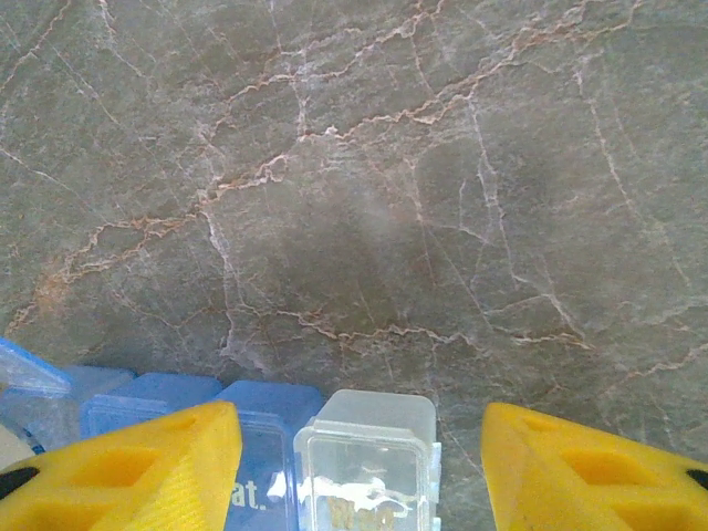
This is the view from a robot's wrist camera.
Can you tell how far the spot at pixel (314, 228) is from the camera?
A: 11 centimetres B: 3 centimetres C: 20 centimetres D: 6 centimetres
A
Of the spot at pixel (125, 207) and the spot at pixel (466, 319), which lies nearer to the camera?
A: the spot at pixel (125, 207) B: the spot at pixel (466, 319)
B
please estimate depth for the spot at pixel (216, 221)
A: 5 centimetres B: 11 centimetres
B
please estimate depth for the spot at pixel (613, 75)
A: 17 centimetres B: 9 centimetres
B
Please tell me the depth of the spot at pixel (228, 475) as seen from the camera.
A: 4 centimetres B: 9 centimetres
B
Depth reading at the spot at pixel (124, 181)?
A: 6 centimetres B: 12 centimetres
B
